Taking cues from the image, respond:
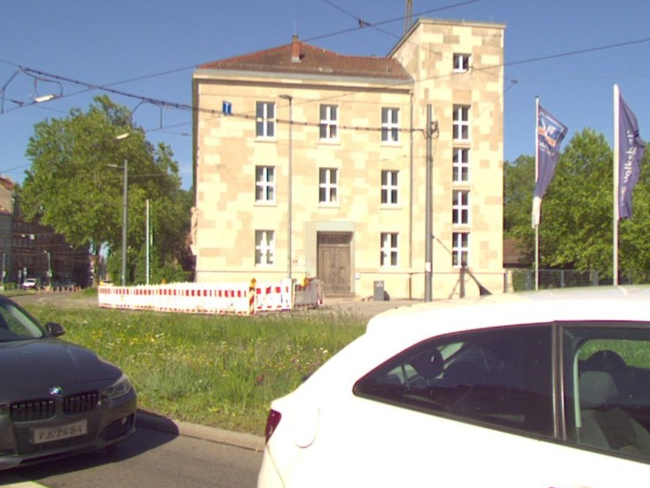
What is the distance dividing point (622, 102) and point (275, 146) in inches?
892

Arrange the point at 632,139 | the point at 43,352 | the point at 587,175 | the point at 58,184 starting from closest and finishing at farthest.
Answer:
the point at 43,352 < the point at 632,139 < the point at 58,184 < the point at 587,175

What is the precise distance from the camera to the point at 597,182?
2647 inches

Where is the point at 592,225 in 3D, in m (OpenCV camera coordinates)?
(22.98, -1.53, 65.21)

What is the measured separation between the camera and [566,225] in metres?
65.5

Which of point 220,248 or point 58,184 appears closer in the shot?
point 220,248

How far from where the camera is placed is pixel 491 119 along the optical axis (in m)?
43.2

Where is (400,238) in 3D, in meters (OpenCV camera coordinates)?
(4.35, -0.29, 43.54)

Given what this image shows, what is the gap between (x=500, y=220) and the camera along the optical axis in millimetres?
43001

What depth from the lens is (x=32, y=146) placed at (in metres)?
64.5

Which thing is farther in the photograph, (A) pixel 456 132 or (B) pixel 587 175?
(B) pixel 587 175

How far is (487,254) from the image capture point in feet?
140

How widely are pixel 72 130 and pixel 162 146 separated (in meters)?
8.61

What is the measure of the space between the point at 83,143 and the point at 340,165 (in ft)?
99.1

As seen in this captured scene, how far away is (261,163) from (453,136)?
10907 mm

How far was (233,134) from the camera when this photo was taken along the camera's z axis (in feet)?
138

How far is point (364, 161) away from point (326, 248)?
5.29 metres

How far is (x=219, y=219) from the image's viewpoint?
41.7 m

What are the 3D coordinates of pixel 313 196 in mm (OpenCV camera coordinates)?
(-677, -2596, 42723)

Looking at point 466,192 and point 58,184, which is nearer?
point 466,192

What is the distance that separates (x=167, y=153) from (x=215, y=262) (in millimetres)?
30670

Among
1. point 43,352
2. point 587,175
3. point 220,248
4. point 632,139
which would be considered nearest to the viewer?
point 43,352

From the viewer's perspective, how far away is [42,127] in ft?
224
